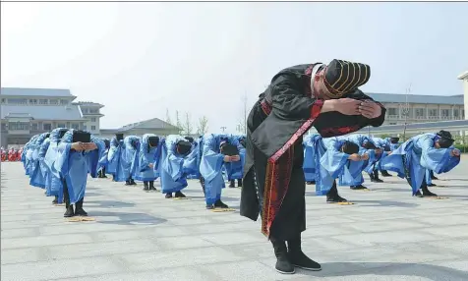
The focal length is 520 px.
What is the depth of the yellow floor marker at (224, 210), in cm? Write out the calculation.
Edges: (210, 210), (235, 210)
Physical size across the view ≈ 37.2 cm
Size in the image = 235 − 210 = 25 px
Distance = focal length × physical size / size in the image = 520 × 37.2 / 25 = 773.8 cm
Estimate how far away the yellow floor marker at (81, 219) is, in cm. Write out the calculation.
Edges: (66, 219), (95, 219)
Physical size across the view ≈ 38.3 cm
Size in the image = 95 − 66 = 29 px
Distance = focal length × physical size / size in the image = 520 × 38.3 / 29 = 686.8 cm
